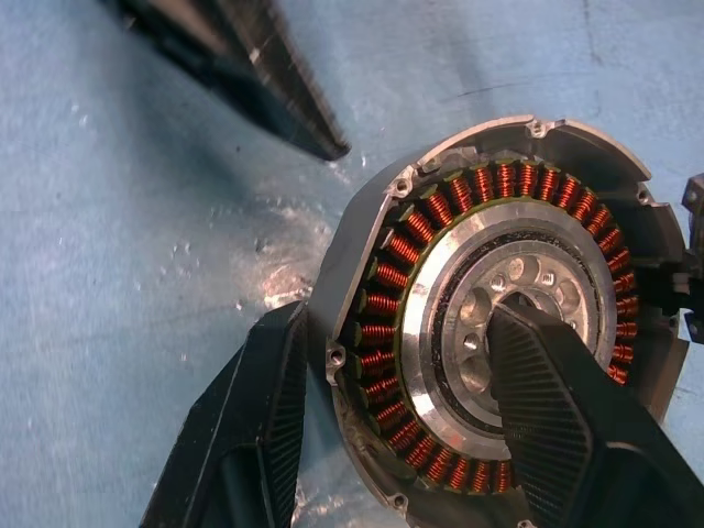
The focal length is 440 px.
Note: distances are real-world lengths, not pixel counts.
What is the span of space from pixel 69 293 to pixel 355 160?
89 mm

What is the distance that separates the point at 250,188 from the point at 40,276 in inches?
2.32

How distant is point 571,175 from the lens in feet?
0.37

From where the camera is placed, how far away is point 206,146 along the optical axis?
12.2 cm

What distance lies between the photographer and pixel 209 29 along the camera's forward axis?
77 mm

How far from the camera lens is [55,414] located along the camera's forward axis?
0.11 meters

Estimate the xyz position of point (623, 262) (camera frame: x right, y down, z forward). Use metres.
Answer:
(0.068, -0.001, 0.107)

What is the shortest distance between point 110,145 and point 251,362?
3.20 inches

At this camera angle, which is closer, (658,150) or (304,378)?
(304,378)

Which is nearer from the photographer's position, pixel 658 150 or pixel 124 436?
pixel 124 436

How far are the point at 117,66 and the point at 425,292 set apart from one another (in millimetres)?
104

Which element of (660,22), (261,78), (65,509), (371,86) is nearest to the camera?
(261,78)

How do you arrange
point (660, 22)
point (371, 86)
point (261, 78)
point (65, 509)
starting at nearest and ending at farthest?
point (261, 78) → point (65, 509) → point (371, 86) → point (660, 22)

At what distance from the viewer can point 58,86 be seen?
0.378 feet

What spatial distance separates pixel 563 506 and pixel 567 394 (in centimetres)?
1.8

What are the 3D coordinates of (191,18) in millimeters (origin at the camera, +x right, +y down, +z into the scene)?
(-28, -44, 77)

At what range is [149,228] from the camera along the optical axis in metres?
0.12

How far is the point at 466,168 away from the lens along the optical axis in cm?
9.7

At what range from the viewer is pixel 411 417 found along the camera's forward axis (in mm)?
96

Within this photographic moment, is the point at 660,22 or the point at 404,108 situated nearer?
the point at 404,108

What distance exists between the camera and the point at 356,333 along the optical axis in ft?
0.30

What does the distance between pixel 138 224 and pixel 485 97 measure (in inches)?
4.64

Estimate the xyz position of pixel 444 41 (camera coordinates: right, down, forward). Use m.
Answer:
(0.033, -0.076, 0.146)
